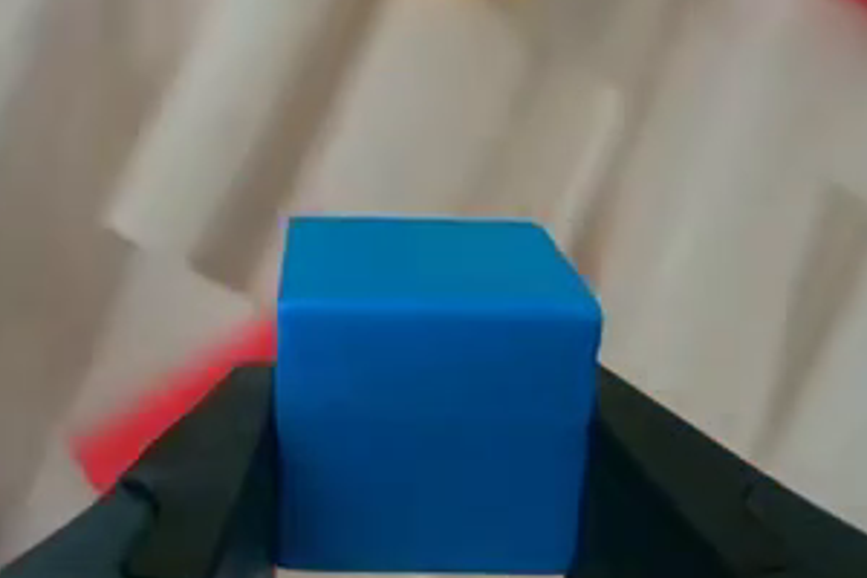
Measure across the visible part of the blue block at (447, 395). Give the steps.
True size ≈ 3.0 cm
Edges: (275, 393), (593, 398)
Apparent size = √((593 − 275)² + (398 − 393)²) = 318 px
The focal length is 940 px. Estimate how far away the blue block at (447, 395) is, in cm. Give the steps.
Distance from the camera = focal length × true size ÷ apparent size = 940 × 3.0 ÷ 318 = 8.9 cm
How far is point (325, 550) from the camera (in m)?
0.09
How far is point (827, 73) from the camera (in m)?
0.33
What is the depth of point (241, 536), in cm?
7.3
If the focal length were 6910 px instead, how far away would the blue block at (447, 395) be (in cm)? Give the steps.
Distance from the camera = focal length × true size ÷ apparent size = 6910 × 3.0 ÷ 318 = 65.2 cm
